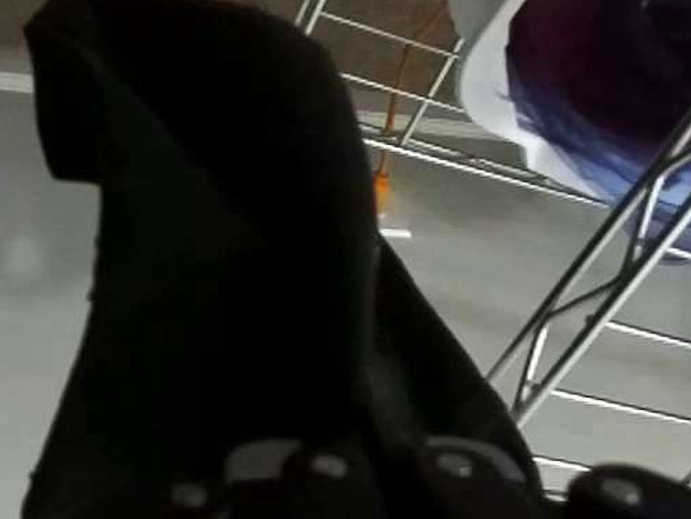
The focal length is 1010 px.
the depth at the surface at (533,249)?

Roughly 121.5cm.

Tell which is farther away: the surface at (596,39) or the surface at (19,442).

It would be the surface at (19,442).

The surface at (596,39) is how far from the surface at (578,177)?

My estimate is 6.9cm.

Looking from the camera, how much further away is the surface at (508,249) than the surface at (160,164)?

By about 102.6cm.

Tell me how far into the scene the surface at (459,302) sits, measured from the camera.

It's roughly 108.4cm from the lens.

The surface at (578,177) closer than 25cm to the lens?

no

